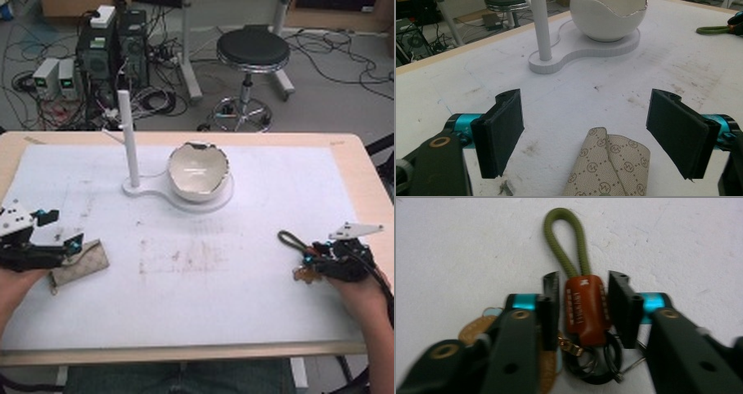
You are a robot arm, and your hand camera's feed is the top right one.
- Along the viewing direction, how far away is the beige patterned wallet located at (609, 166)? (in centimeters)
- 14cm
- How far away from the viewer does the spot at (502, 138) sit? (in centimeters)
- 8cm
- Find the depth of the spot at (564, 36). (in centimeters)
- 35cm
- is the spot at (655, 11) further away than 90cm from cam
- No
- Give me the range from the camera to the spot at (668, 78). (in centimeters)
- 27cm
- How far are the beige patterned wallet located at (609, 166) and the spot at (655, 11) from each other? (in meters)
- 0.52m
